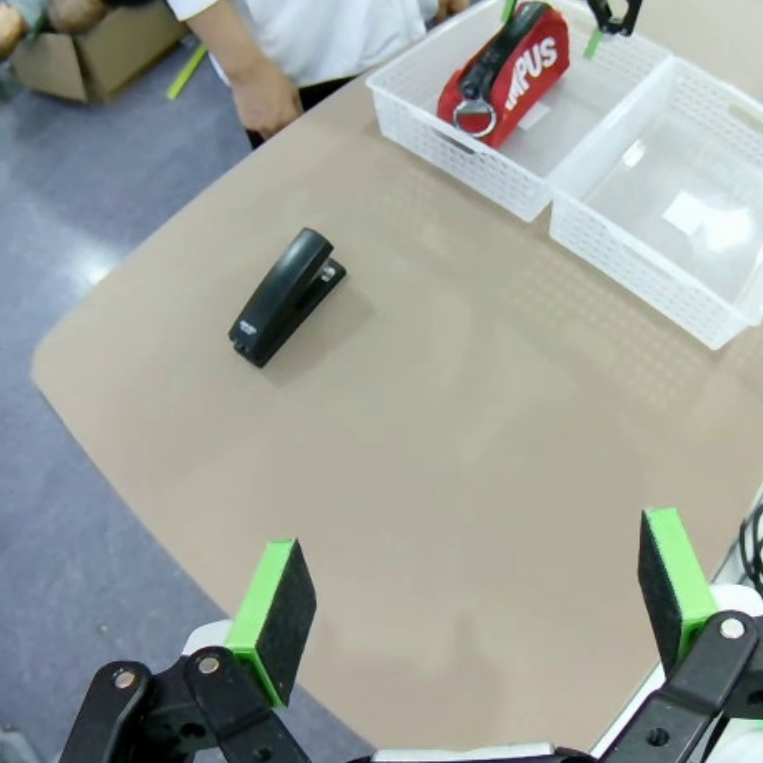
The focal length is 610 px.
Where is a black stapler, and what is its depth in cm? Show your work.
Pixel: (304, 275)
Edge pixels: (239, 350), (331, 243)
Size in pixels = sqrt((331 - 239)^2 + (350 - 243)^2) = 141 px
Real size: about 11.7 cm
Depth = focal length * real size / size in pixels = 610 * 11.7 / 141 = 50.6 cm
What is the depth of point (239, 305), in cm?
53.3
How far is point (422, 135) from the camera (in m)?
0.565
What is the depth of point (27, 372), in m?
1.520
